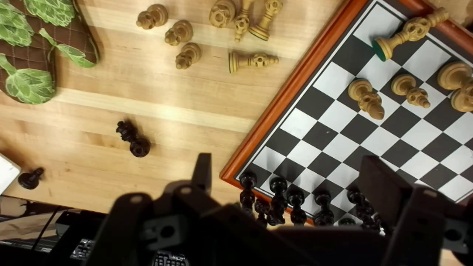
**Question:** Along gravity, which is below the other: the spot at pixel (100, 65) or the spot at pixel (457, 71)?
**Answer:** The spot at pixel (100, 65)

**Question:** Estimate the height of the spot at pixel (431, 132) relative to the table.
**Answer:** Approximately 1.7 centimetres

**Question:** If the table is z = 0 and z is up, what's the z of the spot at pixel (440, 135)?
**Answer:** Approximately 1.7 centimetres

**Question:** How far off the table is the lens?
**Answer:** Approximately 38.2 centimetres

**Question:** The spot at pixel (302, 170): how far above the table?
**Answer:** Approximately 1.9 centimetres

